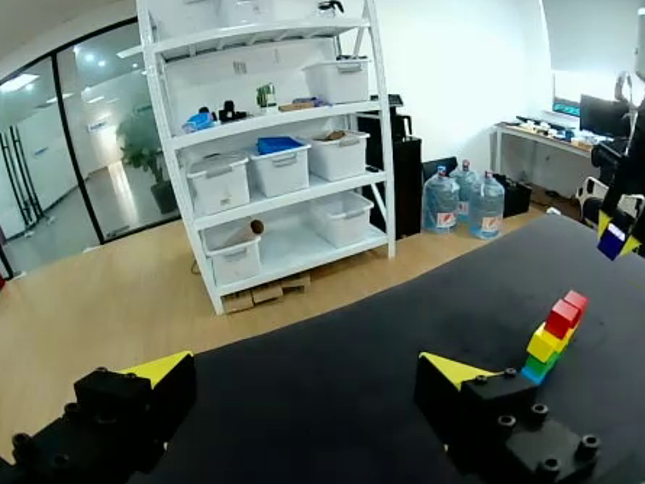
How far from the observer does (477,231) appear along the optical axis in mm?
1949

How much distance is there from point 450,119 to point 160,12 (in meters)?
2.312

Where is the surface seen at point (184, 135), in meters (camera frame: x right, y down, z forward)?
(-0.605, -0.477, 1.199)

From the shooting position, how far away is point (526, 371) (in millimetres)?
292

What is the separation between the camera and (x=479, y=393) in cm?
6.6

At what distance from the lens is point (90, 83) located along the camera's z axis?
1.903 meters

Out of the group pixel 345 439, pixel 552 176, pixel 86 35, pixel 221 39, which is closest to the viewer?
pixel 345 439

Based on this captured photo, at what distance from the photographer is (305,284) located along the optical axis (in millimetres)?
1685

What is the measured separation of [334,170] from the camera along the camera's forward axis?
1555mm

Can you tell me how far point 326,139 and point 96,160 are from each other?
2250 millimetres

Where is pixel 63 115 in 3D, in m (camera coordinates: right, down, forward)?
(-2.405, -1.216, 1.897)

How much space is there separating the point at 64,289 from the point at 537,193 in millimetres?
4385

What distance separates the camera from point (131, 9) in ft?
5.541

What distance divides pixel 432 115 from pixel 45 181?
369.4 cm

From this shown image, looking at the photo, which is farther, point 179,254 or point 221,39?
point 179,254

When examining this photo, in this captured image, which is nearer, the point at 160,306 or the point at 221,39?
the point at 221,39

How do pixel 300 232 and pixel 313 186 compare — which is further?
pixel 300 232

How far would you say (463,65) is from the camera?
2.140 metres

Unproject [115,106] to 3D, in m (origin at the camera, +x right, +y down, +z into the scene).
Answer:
(-1.867, -1.256, 2.112)

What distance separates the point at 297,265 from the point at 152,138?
1960mm

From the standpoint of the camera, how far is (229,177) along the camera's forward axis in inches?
52.87

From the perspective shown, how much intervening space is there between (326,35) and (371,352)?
1883 mm

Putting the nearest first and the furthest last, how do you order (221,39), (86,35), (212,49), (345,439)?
(345,439), (221,39), (212,49), (86,35)
